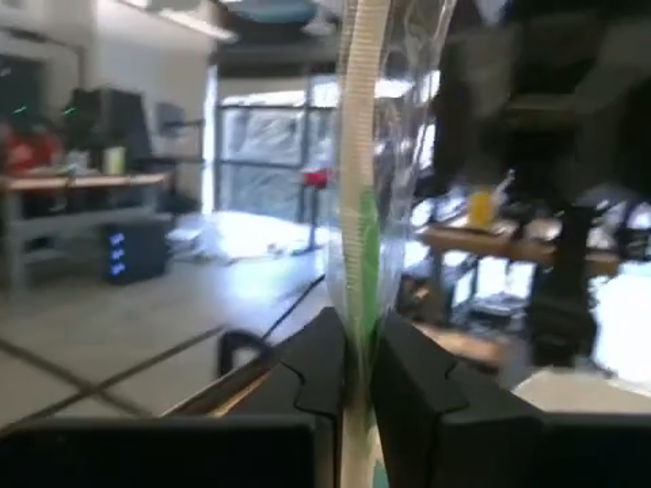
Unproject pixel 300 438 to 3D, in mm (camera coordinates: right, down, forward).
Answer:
(-2, 15, 34)

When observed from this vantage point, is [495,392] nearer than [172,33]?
Yes

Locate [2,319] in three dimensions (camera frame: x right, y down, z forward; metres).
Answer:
(-2.052, 0.478, 2.712)

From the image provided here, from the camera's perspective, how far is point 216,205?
5045 mm

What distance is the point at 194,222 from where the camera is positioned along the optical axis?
486.8 centimetres

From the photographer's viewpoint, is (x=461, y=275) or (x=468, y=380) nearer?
(x=468, y=380)

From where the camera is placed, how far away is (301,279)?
382.9cm

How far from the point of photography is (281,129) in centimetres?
482.1

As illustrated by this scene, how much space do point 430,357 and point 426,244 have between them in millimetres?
1837

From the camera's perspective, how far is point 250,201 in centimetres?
500.9

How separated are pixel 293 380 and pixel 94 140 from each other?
4.186 meters

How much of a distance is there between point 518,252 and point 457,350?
1.141 metres

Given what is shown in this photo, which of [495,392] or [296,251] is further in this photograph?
[296,251]

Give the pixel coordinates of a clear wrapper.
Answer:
[358, 204]

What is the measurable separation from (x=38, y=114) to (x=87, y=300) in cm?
181.2

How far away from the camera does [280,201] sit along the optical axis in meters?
4.955

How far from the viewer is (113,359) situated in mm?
2313

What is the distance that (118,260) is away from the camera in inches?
134.30
